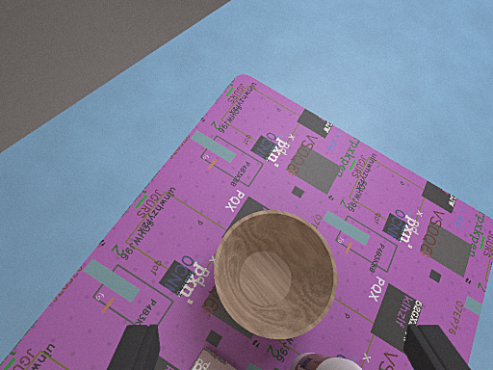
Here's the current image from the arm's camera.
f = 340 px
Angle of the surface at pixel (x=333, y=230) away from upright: 90°
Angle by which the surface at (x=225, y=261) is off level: 62°
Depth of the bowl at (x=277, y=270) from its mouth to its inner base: 4.8 cm
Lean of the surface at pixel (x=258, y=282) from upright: 90°
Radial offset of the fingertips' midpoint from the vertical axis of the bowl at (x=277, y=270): 7.1 cm
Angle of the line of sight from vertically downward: 25°
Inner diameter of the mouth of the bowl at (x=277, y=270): 10.6 cm
